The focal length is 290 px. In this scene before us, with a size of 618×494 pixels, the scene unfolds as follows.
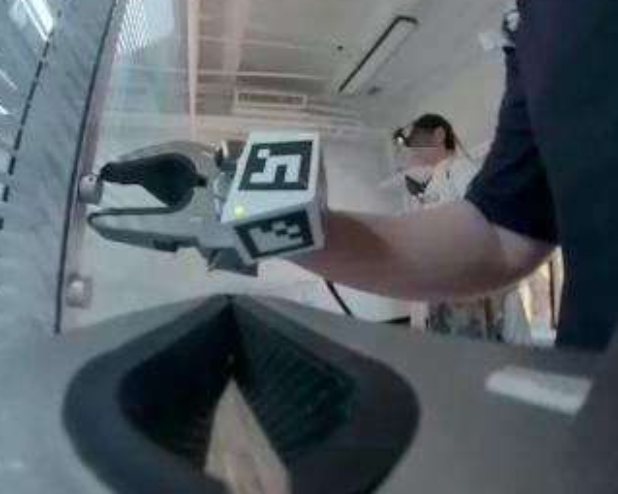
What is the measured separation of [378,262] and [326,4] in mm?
3056

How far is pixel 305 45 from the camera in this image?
287.4cm

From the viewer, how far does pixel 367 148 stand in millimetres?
4281

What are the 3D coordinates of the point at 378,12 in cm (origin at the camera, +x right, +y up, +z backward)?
(86.5, 221.6, -239.4)

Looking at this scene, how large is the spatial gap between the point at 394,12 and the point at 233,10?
1579 millimetres

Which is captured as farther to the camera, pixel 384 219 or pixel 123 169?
pixel 384 219

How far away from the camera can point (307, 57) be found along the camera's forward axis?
121.17 inches

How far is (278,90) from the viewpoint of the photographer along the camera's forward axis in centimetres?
344.9

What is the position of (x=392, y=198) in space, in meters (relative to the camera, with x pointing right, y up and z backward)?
(1.201, 0.649, -4.314)

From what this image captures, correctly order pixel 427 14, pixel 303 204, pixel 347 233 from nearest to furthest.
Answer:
1. pixel 303 204
2. pixel 347 233
3. pixel 427 14

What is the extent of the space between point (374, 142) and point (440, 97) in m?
1.102

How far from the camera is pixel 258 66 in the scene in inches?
123.54

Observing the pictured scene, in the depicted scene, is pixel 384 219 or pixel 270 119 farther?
pixel 270 119

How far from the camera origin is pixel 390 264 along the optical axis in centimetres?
31.8

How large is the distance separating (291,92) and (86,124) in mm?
3859

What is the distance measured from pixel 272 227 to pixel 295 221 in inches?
0.61

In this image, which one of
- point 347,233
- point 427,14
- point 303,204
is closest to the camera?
point 303,204

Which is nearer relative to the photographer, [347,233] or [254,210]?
[254,210]

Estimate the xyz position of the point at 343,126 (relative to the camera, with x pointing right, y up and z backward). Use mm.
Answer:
(521, 1542, -3748)

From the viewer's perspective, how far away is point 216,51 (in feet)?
9.010

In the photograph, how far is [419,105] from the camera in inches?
152.49

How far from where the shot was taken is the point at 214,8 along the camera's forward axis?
2163mm

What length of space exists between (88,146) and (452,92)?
4190mm
